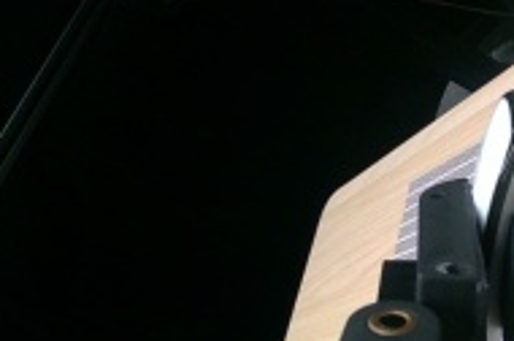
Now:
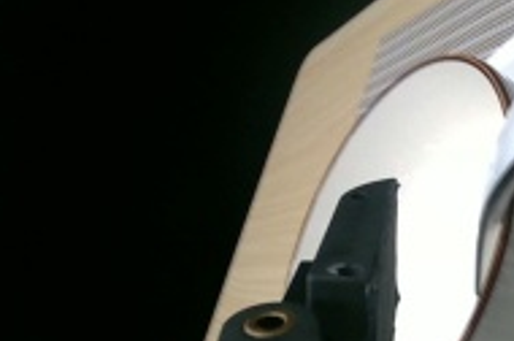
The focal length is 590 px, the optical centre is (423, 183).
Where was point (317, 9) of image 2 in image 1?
[321, 144]
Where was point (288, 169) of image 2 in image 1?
[320, 313]
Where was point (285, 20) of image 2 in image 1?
[291, 156]
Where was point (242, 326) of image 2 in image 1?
on the gripper
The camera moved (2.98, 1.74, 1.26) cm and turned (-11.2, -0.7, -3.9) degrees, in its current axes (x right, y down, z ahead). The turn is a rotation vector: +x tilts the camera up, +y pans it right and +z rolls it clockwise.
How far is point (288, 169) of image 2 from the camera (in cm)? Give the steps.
Same point in image 1: (320, 313)
Lens distortion: small
Corrected for the turn = (320, 313) rotated by (11.2, 0.7, 3.9) degrees = (325, 189)
Disparity in x = 325 - 288 = 37 px
Pixels from centre = 325 - 423 = -98 px
Depth = (focal length × move right - pixels from centre × move ahead) / disparity = (590 × 2.98 - (-98) × 1.26) / 37 = (1758.2 - (-123.48)) / 37 = 1881.68 / 37 = 50.9 cm
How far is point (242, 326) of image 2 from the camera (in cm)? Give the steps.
Same point in image 1: it moves with the camera, so can't triangulate
Estimated depth ≈ 7.0 cm
